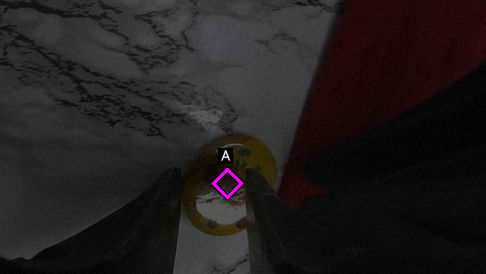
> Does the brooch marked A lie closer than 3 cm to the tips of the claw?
Yes.
